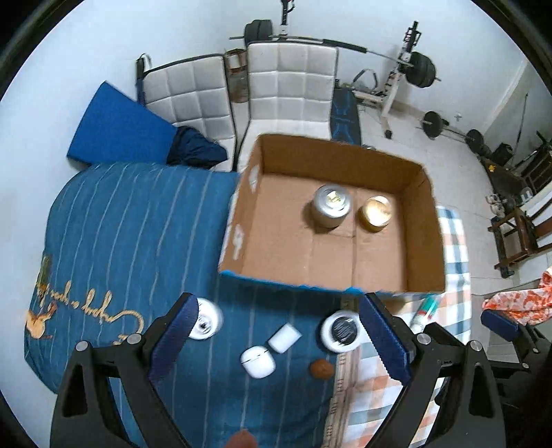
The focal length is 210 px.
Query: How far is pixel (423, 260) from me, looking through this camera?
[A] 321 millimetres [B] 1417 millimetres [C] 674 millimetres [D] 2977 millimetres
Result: A
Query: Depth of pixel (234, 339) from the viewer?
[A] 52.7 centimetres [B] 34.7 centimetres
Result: B
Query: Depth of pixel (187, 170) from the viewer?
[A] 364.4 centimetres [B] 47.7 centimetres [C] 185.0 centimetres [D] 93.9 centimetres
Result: B
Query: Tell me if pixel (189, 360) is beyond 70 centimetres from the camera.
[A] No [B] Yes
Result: A
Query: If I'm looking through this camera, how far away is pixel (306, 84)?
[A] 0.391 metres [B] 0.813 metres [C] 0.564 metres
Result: B
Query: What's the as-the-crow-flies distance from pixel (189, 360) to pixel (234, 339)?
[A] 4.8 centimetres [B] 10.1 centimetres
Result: B
